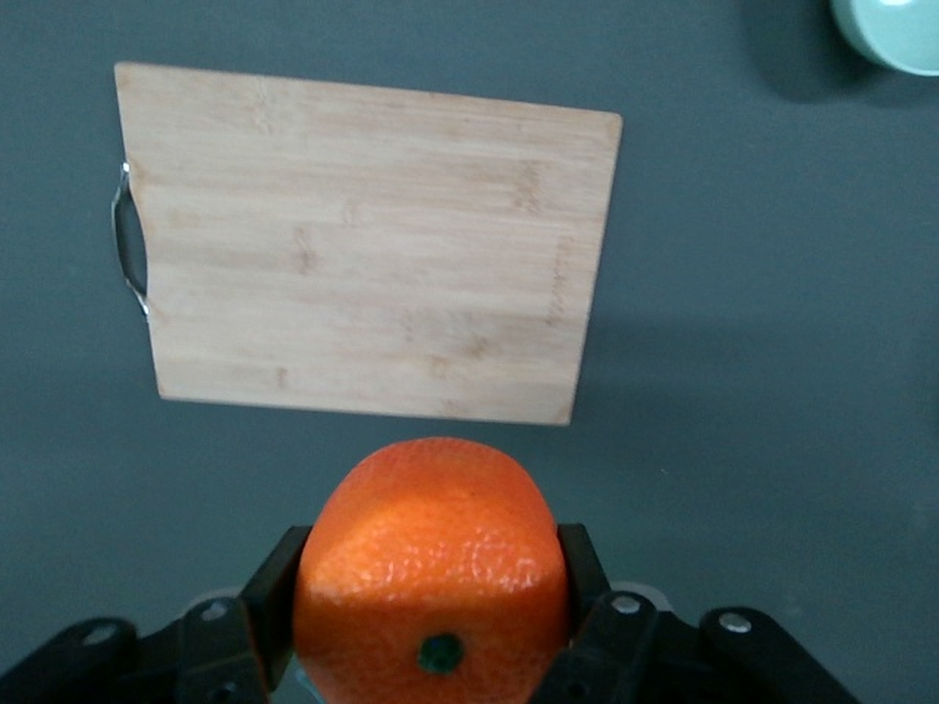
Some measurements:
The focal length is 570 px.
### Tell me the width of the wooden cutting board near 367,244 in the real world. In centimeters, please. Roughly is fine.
33

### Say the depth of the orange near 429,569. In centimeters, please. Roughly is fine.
12

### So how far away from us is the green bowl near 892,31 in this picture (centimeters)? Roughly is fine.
36

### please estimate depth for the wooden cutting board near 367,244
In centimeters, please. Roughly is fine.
41

